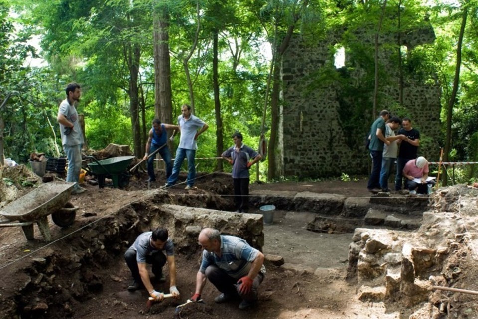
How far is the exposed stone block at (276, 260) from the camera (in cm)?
573.4
